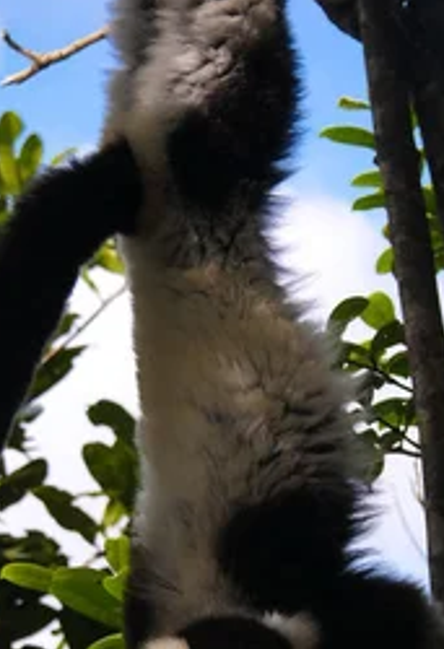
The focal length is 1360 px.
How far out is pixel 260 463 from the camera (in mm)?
2023

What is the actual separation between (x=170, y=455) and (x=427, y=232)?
509mm

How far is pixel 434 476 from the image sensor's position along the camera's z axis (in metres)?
1.82

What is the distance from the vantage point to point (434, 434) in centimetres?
185

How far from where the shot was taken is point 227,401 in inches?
80.3

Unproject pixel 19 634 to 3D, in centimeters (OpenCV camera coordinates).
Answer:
(-47, 72, 313)

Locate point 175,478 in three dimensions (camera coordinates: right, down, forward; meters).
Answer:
(-0.07, 0.24, 2.06)

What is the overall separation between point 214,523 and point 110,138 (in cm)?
65

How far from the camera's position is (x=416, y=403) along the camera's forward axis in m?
1.88

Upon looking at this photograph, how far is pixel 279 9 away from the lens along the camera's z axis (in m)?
2.24

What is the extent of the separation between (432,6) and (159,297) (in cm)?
59

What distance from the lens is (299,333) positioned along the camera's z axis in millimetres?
2104

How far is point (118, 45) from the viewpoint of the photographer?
2362 mm

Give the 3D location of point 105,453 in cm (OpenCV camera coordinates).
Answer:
(-24, 26, 277)

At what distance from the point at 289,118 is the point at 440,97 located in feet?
1.02

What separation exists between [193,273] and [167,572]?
1.52 feet

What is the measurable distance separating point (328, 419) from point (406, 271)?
266 millimetres

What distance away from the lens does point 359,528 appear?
211 centimetres
